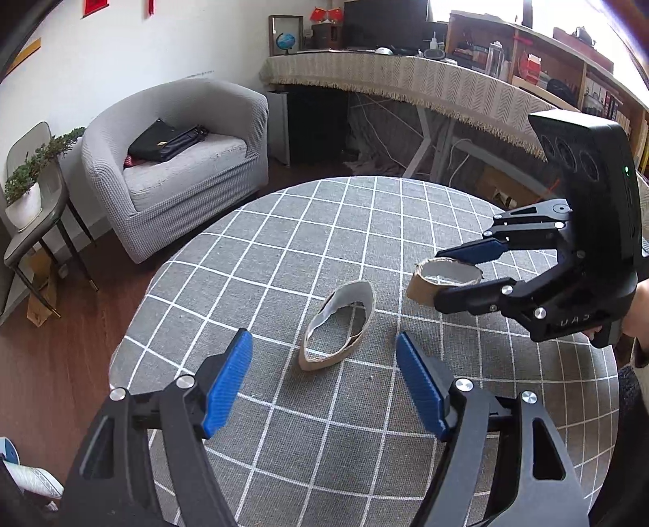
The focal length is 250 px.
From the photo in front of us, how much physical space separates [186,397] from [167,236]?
2.942 ft

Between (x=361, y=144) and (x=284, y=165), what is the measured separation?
1.717ft

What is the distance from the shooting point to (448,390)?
2.82 inches

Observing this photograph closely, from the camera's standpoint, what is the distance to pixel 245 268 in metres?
0.19

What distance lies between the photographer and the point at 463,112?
0.57m

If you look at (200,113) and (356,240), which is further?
(200,113)

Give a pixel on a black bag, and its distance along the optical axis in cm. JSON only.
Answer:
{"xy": [166, 141], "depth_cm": 74.9}

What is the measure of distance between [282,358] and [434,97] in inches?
33.96

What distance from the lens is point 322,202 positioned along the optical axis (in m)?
0.25

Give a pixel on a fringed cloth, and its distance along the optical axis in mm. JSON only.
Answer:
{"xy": [405, 81], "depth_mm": 652}

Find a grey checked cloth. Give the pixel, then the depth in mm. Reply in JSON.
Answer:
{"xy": [284, 227], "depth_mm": 226}

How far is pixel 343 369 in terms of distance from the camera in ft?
0.46

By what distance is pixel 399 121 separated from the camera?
1.18m

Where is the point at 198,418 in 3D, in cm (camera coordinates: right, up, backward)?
(-3.9, -4.7, -6.1)

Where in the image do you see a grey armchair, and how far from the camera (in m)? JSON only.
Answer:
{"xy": [178, 162], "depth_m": 0.713}

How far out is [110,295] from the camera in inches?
30.01

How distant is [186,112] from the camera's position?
854 mm

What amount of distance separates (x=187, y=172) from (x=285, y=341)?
2.613ft

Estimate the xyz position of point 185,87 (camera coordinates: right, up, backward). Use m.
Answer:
(-0.642, 0.851, -0.806)

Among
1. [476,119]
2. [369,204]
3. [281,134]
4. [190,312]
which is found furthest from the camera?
[281,134]

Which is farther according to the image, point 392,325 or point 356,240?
point 356,240
